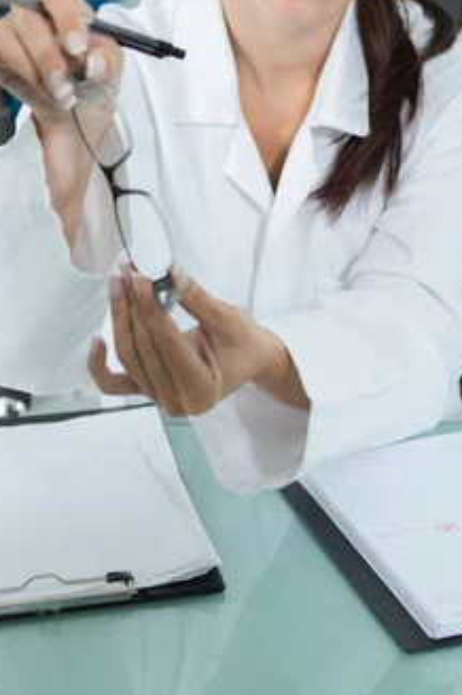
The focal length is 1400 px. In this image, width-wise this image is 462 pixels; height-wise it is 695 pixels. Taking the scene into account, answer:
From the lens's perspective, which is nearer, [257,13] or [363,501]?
[363,501]

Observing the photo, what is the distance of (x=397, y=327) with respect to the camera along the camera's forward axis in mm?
1209

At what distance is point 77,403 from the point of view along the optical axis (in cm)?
294

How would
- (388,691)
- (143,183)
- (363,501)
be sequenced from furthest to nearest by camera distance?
(143,183) → (363,501) → (388,691)

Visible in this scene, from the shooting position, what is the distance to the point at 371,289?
1.32 metres

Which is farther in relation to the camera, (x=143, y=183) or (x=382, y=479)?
(x=143, y=183)

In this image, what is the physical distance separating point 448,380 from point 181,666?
1.41 feet

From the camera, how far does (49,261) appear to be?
3.86 feet

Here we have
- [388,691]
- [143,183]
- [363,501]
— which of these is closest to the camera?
[388,691]

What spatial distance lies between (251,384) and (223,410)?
0.03 metres

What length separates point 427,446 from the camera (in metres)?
1.23

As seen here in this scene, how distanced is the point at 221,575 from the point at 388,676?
0.18 metres

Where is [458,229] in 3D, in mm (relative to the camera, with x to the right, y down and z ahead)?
(229, -118, 1396)

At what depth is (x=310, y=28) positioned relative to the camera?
59.7 inches

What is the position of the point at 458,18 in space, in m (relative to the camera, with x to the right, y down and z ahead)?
(0.30, -0.43, 1.78)

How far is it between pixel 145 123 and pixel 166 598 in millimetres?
662

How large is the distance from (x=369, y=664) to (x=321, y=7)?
766 millimetres

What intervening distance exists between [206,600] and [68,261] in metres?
0.32

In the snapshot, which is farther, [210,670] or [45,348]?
[45,348]

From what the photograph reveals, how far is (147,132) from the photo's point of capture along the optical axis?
152 centimetres

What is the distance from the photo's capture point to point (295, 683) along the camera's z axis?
917 millimetres

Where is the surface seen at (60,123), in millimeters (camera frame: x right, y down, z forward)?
(-142, -186, 1157)

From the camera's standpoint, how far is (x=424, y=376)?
119 centimetres
